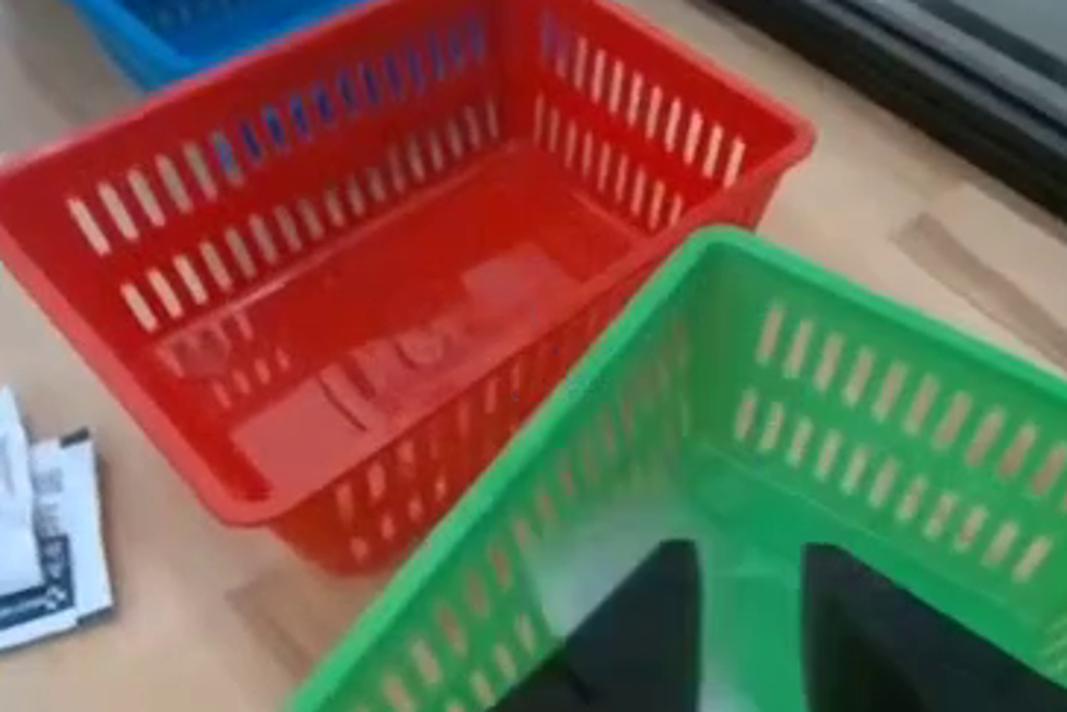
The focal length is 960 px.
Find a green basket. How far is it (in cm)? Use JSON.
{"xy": [781, 414], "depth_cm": 21.7}
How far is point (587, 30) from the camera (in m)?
0.251
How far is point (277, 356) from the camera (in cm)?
24.3
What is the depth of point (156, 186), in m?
0.221
